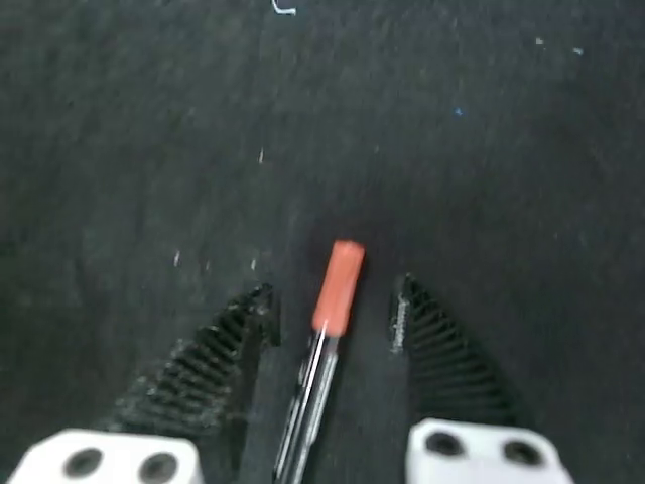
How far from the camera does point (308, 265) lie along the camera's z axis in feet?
0.464

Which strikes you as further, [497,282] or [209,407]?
[497,282]

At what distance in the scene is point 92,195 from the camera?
13.5cm

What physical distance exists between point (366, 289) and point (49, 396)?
0.108m

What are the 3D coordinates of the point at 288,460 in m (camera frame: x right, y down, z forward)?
(-0.009, 0.076, 0.155)

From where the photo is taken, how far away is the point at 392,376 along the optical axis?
15.1 cm

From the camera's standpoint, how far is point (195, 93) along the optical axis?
12.9cm

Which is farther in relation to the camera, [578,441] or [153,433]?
[578,441]

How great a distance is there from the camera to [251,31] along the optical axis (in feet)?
0.412

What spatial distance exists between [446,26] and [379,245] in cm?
6.4

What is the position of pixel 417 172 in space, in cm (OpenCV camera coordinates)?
(3.0, -1.8, 13.5)

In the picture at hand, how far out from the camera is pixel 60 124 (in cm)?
13.0

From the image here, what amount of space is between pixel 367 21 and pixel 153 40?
0.059 m

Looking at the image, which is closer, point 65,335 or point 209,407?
point 209,407

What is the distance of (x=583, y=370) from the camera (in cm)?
15.2

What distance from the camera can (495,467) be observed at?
0.238ft

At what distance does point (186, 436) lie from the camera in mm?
80

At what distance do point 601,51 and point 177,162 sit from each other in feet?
0.407

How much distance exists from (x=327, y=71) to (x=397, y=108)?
23mm

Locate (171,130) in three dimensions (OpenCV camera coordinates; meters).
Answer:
(-0.041, -0.030, 0.131)

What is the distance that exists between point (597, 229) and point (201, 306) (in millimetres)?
124
